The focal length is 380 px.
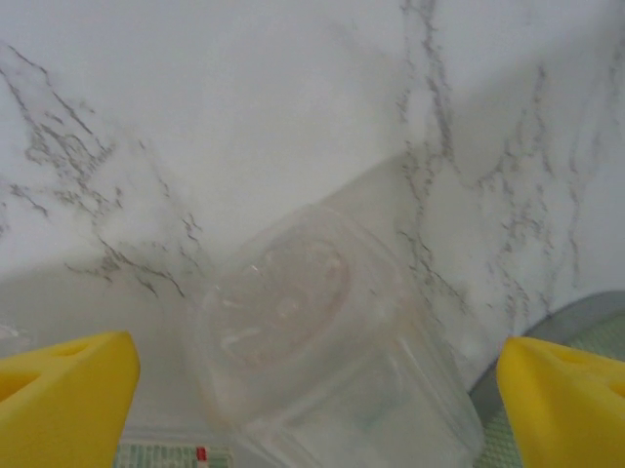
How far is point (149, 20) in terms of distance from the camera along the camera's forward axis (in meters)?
0.102

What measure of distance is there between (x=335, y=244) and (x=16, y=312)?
0.104m

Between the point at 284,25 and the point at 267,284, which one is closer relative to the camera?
the point at 284,25

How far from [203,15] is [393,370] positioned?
156 millimetres

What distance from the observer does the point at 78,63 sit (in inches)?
3.91

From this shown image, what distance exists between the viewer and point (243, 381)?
0.148 metres

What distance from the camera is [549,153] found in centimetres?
17.1

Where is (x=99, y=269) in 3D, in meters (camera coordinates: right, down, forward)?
(-0.065, 0.012, 0.117)

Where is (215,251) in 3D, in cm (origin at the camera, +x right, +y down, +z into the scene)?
(-3.2, 0.6, 12.9)

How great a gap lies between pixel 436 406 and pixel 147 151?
17.2cm

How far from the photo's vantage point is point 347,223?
144 millimetres

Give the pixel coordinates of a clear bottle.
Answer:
(293,322)

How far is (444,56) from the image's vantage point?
0.137 metres

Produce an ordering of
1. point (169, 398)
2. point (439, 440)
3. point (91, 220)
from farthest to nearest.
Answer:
point (439, 440)
point (169, 398)
point (91, 220)

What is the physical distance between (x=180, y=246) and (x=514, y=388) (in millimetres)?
101

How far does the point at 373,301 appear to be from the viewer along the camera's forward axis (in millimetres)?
158

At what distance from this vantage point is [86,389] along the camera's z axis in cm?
7.6

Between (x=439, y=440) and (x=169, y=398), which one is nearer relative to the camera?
(x=169, y=398)
